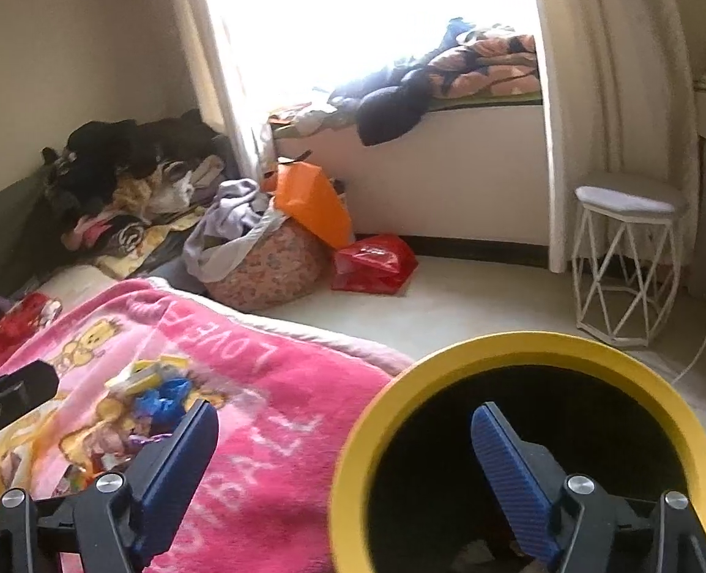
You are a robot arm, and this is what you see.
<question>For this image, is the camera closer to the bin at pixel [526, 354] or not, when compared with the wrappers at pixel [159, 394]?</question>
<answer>yes</answer>
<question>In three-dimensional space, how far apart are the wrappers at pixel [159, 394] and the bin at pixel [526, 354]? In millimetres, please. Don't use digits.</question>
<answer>three hundred seventy-seven millimetres</answer>
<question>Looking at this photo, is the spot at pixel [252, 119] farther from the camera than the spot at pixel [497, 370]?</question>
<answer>yes</answer>
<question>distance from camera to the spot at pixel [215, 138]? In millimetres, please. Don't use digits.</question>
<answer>one thousand eight hundred forty millimetres</answer>
